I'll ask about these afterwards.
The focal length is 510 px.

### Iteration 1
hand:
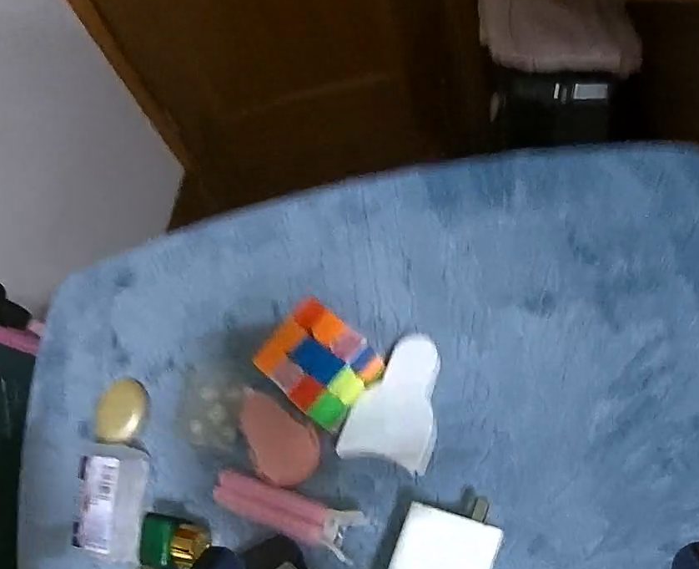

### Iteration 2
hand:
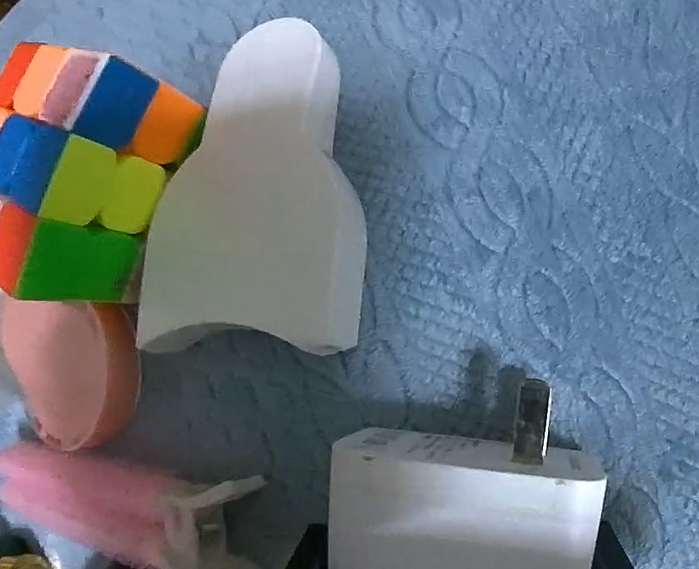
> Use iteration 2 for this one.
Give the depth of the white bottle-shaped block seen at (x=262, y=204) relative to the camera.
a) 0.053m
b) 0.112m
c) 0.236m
b
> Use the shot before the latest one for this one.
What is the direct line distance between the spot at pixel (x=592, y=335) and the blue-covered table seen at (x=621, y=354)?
0.022m
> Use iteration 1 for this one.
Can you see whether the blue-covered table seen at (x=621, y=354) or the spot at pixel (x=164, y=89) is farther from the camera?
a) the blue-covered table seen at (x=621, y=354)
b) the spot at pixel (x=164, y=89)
b
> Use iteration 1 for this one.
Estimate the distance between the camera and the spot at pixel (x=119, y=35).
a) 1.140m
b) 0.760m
a
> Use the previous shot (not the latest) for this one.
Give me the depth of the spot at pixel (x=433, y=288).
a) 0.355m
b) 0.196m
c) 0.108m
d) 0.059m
a
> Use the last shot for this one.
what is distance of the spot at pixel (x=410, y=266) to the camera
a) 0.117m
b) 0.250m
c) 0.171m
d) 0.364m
a
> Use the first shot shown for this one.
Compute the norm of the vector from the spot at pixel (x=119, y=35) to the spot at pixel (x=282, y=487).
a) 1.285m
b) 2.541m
a
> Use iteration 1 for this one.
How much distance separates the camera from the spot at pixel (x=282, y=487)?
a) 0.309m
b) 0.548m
a
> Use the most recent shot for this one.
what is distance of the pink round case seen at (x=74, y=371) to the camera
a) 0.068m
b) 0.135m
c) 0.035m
b
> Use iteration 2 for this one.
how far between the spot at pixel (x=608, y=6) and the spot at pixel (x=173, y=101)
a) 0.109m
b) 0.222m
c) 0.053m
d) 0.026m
a
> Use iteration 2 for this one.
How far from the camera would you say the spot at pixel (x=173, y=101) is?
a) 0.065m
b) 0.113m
b
